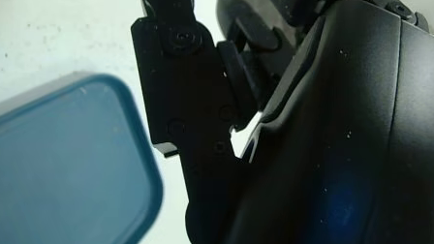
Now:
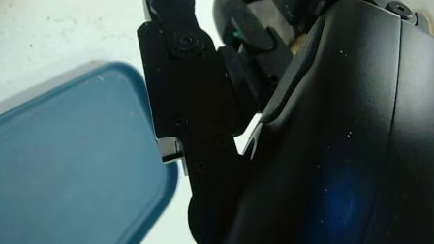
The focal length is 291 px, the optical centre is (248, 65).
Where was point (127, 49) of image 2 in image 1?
[115, 60]
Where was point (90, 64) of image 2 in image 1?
[73, 75]
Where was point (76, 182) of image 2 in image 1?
[47, 205]
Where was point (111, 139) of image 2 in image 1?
[91, 158]
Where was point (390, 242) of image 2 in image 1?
on the gripper
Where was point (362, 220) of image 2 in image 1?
on the gripper
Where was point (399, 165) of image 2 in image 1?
on the gripper
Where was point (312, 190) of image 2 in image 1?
on the gripper
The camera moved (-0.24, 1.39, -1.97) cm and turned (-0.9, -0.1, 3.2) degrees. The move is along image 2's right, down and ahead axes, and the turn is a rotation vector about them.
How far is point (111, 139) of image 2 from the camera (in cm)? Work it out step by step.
In image 1: (91, 158)
Lens distortion: small
Corrected for the turn = (91, 158) rotated by (0.9, 0.1, -3.2) degrees = (98, 161)
Parallax in y = 161 - 139 = 22 px
Pixels from centre = 161 - 65 = 96 px
Depth = (focal length · move down - pixels from centre · move ahead) / parallax = (291 · 1.39 - 96 · (-1.97)) / 22 = (404.49 - (-189.12)) / 22 = 593.61 / 22 = 27.0 cm
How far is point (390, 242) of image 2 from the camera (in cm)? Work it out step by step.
In image 1: it moves with the camera, so can't triangulate
Estimated depth ≈ 5.4 cm
